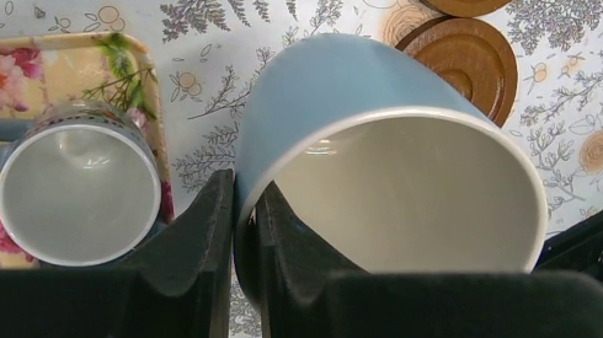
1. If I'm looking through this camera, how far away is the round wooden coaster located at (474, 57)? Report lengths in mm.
334
